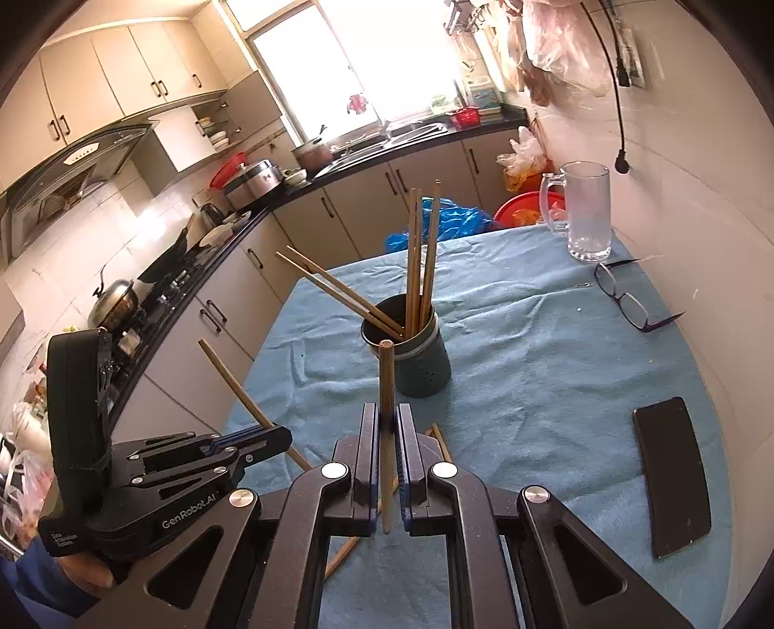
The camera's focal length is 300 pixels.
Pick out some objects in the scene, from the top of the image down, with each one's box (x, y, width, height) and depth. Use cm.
1. metal sink: [385, 122, 63, 28]; 127.4 cm
2. metal pot: [292, 136, 42, 43]; 154.5 cm
3. metal sink: [316, 142, 72, 35]; 145.6 cm
4. silver rice cooker: [223, 160, 61, 51]; 140.1 cm
5. clear glass mug: [539, 161, 72, 101]; 35.7 cm
6. blue plastic bag: [385, 197, 108, 56]; 71.0 cm
7. eyeglasses: [594, 259, 91, 74]; 29.0 cm
8. dark gray utensil holder: [361, 294, 90, 104]; 31.2 cm

